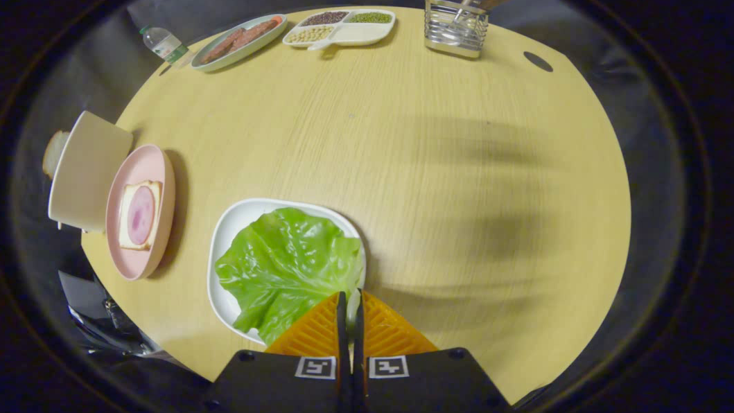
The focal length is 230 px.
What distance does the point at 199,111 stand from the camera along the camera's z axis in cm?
23.8

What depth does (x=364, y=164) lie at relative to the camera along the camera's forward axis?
0.644ft

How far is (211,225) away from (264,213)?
0.257ft

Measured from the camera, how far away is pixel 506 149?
186 mm

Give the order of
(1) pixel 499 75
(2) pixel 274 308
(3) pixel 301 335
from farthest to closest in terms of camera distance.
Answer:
1. (1) pixel 499 75
2. (2) pixel 274 308
3. (3) pixel 301 335

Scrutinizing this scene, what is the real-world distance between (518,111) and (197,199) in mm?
382

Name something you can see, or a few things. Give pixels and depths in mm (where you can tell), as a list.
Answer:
- white plate (230,228): 186 mm
- water bottle (163,43)
- bread slice (127,231)
- pink plate (136,266)
- green lettuce leaf (285,269): 158 mm
- cream toaster (87,169)

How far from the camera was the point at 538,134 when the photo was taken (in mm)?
186

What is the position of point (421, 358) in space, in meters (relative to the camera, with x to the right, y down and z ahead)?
(0.021, 0.065, 0.065)

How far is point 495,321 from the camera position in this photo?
0.154m

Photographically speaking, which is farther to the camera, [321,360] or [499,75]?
[499,75]

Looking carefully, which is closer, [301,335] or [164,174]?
[301,335]

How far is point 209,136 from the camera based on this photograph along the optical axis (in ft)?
0.736

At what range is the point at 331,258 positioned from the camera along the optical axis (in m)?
0.161

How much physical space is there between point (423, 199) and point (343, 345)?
0.457 feet

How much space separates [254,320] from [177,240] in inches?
6.22

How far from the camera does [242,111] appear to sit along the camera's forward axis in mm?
227

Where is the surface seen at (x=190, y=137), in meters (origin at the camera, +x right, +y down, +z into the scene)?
(-0.239, -0.110, 0.228)
